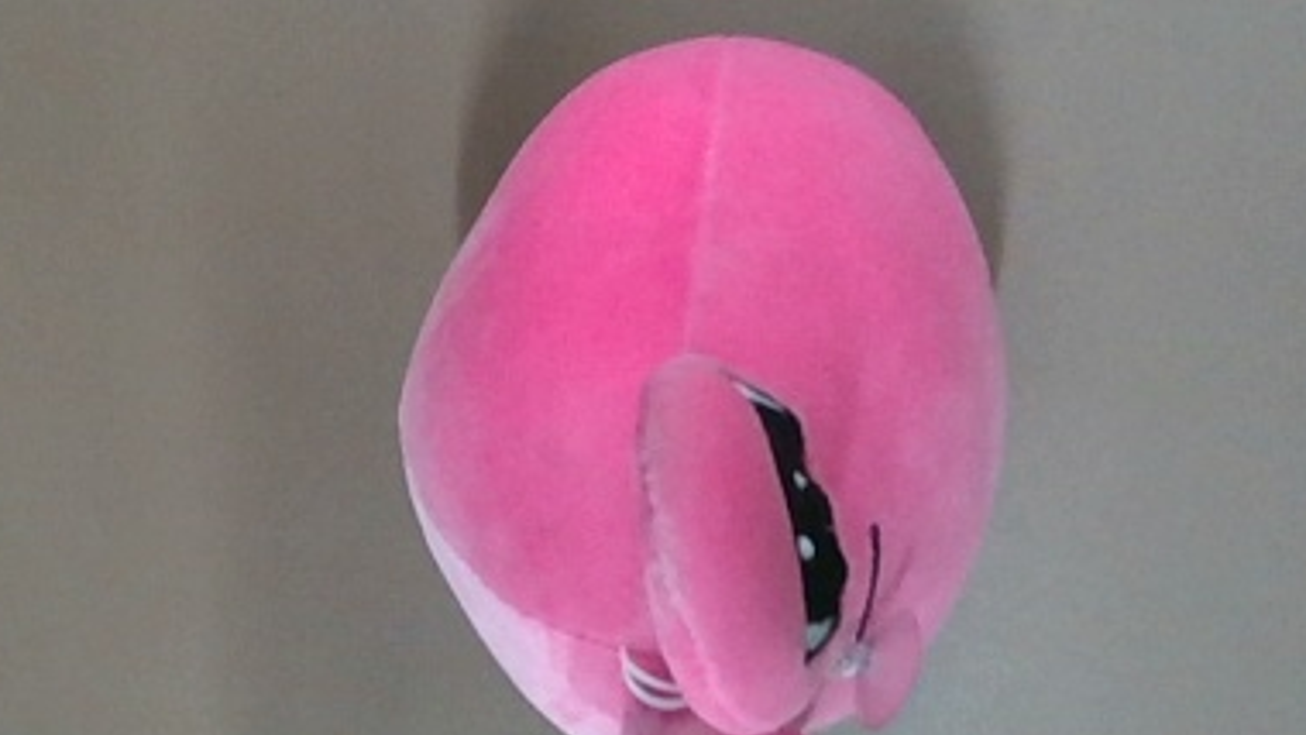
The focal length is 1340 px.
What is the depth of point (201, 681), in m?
0.497
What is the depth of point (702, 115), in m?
0.272
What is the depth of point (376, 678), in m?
0.471
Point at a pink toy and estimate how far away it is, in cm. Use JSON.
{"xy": [723, 417], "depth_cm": 21.6}
